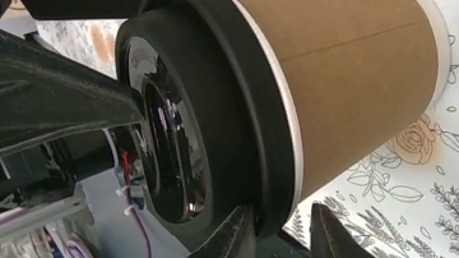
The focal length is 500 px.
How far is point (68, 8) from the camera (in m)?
0.208
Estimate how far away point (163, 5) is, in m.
0.154
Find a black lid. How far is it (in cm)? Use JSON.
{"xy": [214, 139], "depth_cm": 13.0}
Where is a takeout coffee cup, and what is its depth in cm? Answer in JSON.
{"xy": [270, 82], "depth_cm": 13.2}
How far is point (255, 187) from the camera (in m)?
0.140
